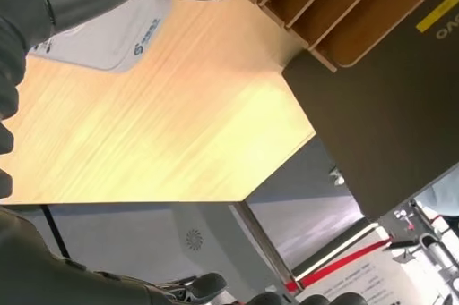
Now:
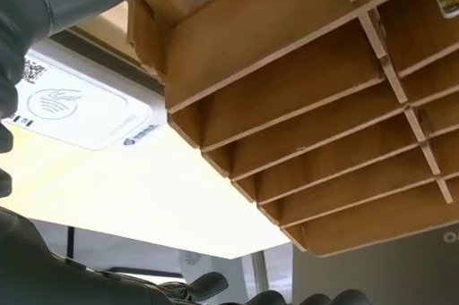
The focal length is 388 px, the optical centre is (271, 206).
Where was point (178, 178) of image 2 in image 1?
[181, 103]
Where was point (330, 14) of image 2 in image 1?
out of view
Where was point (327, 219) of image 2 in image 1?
[344, 30]
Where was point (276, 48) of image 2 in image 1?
out of view
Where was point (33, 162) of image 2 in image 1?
[49, 123]
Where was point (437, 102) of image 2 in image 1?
out of view
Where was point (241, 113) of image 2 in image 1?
out of view
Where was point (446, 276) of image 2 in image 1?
[454, 61]
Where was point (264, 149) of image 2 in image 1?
out of view
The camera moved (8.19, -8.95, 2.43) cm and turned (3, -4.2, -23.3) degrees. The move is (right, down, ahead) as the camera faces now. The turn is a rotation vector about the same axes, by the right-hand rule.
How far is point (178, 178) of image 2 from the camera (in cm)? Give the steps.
In image 1: (181, 103)
Lens distortion: small
Corrected for the turn = (181, 103) rotated by (-3, 4.2, 23.3) degrees = (253, 104)
Parallax in x = 253 − 178 = 75 px
Pixels from centre = 253 − 271 = -18 px
Depth = (focal length × move right − pixels from centre × move ahead) ÷ parallax = (388 × 8.19 − (-18) × 2.43) ÷ 75 = (3177.72 − (-43.74)) ÷ 75 = 3221.46 ÷ 75 = 43.0 cm
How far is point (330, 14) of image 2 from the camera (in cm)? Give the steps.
In image 1: out of view, so can't triangulate
Depth ≈ 15.2 cm
